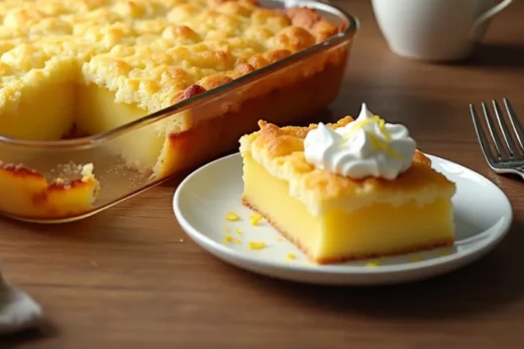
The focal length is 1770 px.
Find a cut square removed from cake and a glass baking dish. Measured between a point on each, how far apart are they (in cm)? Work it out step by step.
Cut square removed from cake: pixel (347, 189), depth ≈ 88.4 cm
Glass baking dish: pixel (75, 157), depth ≈ 93.7 cm
Difference in the image plane ≈ 13.9 cm
Depth difference = 93.7 - 88.4 = 5.3 cm
Total distance = sqrt(difference in the image plane^2 + depth difference^2) = sqrt(13.9^2 + 5.3^2) = 14.9 cm
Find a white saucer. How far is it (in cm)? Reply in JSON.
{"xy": [292, 263], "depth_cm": 88.9}
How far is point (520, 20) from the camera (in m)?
1.298
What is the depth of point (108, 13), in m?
1.157
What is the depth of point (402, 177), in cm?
90.3
